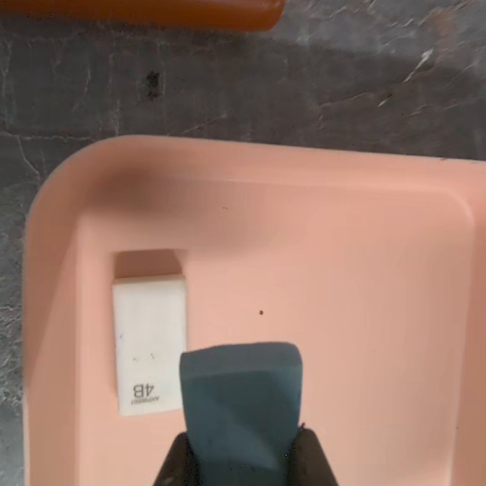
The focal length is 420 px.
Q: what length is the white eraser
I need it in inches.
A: 1.7
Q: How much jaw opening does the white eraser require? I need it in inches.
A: 0.9
